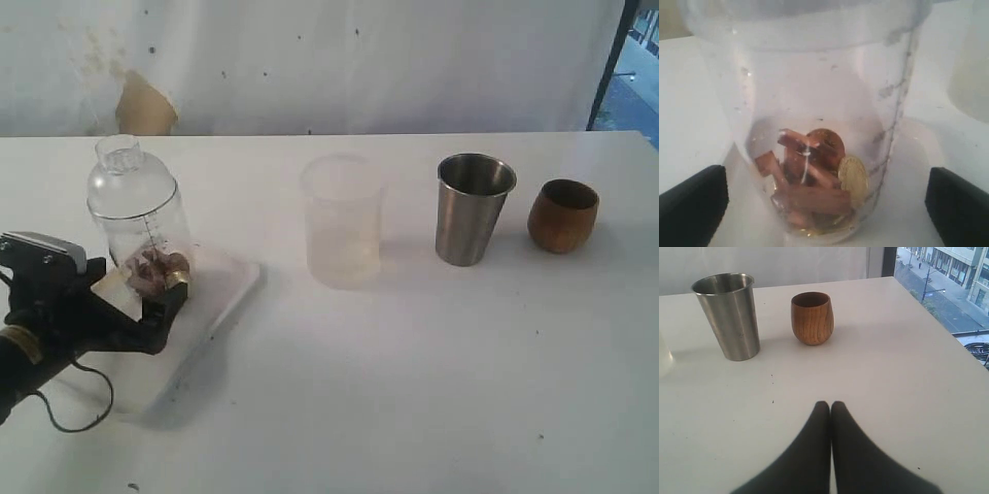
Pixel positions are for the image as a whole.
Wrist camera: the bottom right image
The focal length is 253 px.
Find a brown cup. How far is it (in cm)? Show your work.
Pixel: (811, 318)
Edges: (810, 291), (814, 345)
Size in pixels = √((814 - 810)² + (345 - 291)²) = 54 px
Physical size ≈ 9.7 cm
Depth = focal length × physical size / size in pixels = 253 × 9.7 / 54 = 45.4 cm
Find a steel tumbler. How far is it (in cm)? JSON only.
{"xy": [728, 317], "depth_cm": 38.2}
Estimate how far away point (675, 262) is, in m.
0.736
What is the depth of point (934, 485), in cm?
26.0
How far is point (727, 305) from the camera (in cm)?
36.9
